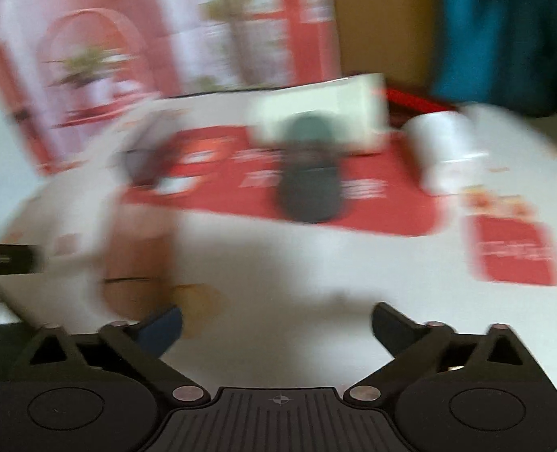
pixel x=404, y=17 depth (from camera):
39.5 cm
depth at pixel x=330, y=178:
22.0 cm
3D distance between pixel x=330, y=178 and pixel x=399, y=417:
19.0 cm
